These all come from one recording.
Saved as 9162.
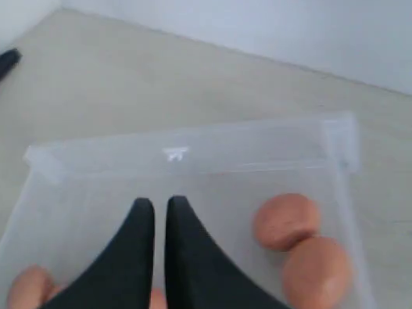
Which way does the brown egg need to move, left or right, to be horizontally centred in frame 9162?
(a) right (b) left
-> b
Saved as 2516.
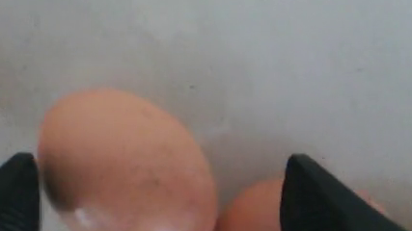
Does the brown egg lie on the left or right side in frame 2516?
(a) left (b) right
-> a
